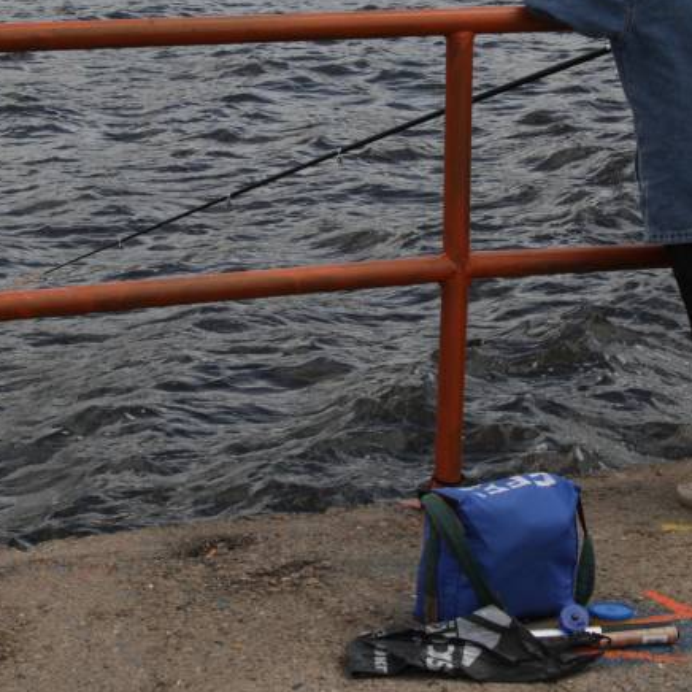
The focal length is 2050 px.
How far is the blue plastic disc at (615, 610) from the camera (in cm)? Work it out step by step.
Edges: (588, 612), (636, 612)
Real span ≈ 10.0 cm
Span in pixels = 636 − 588 = 48 px
Depth = focal length × real span / span in pixels = 2050 × 10.0 / 48 = 427.1 cm
